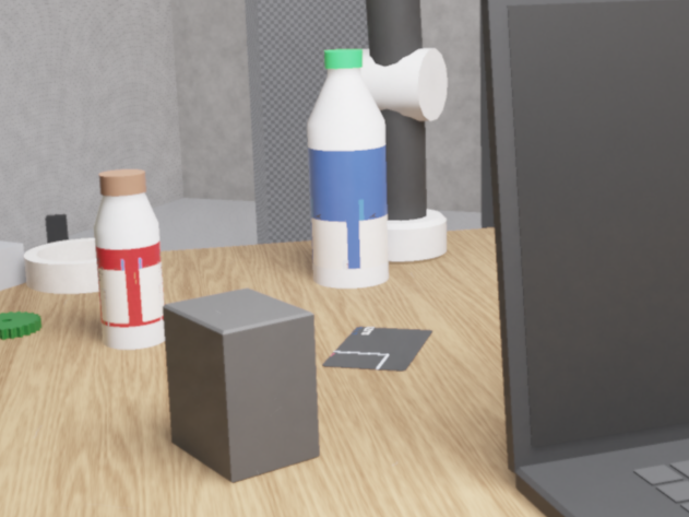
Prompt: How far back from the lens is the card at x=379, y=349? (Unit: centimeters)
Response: 74.3 cm.

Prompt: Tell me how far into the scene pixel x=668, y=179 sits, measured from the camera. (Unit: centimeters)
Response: 53.8 cm.

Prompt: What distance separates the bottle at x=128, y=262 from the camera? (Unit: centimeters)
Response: 75.1 cm.

